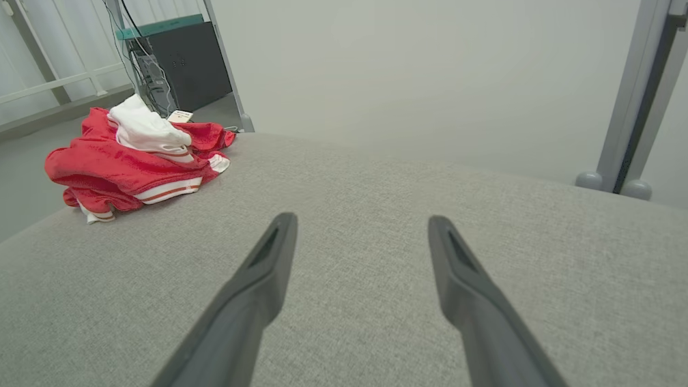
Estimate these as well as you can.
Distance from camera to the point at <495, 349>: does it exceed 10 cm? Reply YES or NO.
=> NO
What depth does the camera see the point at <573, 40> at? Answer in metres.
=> approximately 0.475 m
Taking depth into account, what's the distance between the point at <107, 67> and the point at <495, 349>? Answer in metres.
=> approximately 3.199 m
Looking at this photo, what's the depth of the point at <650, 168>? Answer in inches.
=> approximately 19.0 in
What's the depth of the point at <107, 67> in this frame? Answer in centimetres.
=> approximately 255.1 cm
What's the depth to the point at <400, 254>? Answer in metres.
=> approximately 0.258 m
